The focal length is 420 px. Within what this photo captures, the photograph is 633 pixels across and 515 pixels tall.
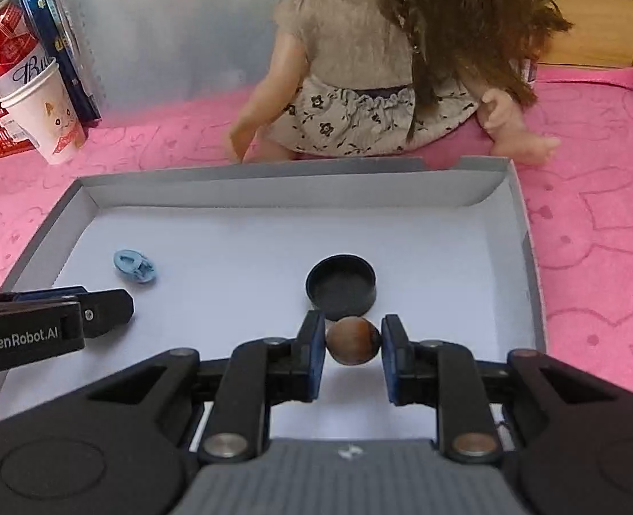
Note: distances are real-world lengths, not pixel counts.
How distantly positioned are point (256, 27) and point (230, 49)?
3.4 cm

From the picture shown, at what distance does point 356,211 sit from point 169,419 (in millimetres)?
187

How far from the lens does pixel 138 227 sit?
0.28 meters

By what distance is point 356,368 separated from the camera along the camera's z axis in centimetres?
18.5

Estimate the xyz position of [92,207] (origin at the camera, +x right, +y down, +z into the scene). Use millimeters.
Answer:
(-176, -35, 301)

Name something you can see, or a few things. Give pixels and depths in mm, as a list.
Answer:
- shallow grey cardboard box tray [523, 222]: 178 mm
- small brown ball [353, 340]: 136 mm
- doll [380, 27]: 231 mm
- light blue hair clip [134, 266]: 241 mm
- upturned black round cap [341, 286]: 207 mm

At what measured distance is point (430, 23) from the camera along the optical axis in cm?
20.7

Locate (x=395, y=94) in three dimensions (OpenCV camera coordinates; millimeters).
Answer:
(52, -107, 265)

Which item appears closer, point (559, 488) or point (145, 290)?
point (559, 488)

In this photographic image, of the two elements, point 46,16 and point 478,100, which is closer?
point 478,100

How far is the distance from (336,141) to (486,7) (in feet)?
0.46

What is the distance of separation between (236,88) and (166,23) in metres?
0.10

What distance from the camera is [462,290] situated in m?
0.20

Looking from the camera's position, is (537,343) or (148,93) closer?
(537,343)

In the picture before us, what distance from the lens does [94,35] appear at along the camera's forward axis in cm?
35.6

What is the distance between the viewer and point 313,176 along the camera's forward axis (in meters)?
0.24

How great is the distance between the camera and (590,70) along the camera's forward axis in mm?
281

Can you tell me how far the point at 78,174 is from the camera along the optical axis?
366 mm
